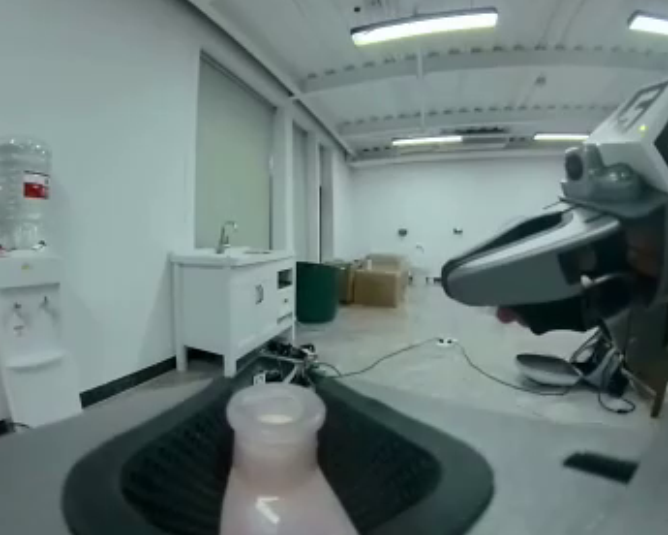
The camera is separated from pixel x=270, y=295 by 6.3 feet.
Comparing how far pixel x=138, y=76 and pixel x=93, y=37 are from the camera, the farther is pixel x=138, y=76.
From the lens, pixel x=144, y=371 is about 4.5 feet away.
